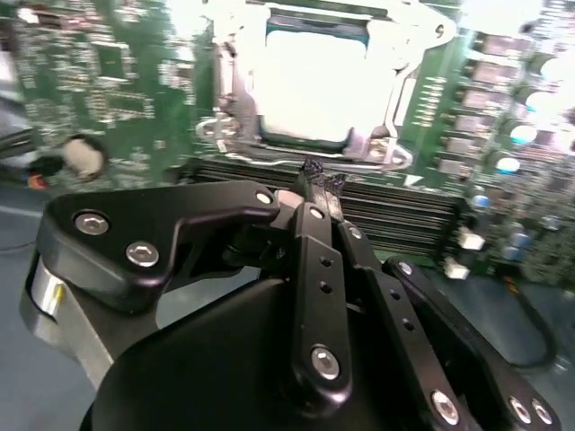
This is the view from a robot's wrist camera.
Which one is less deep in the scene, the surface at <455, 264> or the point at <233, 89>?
The point at <233, 89>.
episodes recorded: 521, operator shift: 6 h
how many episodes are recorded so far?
521 episodes
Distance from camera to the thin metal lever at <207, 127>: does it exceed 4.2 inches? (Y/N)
Y.
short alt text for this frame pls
Black robot hand over a green circuit board
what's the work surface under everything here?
It's a plain grey surface.
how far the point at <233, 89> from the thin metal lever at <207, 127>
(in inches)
~1.0 inches.
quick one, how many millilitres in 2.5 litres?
2500 mL
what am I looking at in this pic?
A black multi-fingered robot hand is reaching over a green circuit board with a metal-framed socket and dark slots.
